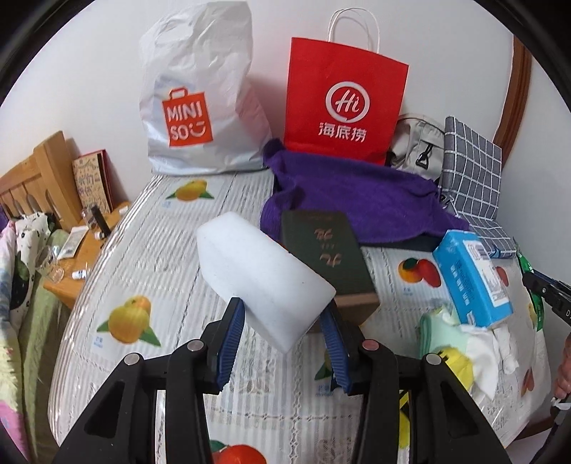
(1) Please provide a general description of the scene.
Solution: A table with a fruit-patterned covering holds several bags, a spread of plain cloth, a dark box-like object and some crumpled plastic items. A black two-fingered gripper is visible in the foreground near a rounded white object. Wooden furniture and bedding can be seen to the left of the table.
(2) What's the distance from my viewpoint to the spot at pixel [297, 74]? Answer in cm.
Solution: 29.9 cm
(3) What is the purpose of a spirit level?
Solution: A spirit level is used to check whether a surface is perfectly horizontal or vertical.
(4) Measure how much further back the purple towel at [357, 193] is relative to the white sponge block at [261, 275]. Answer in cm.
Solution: 28.0 cm
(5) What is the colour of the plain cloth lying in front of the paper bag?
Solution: Purple
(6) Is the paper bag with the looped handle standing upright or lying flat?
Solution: Standing upright
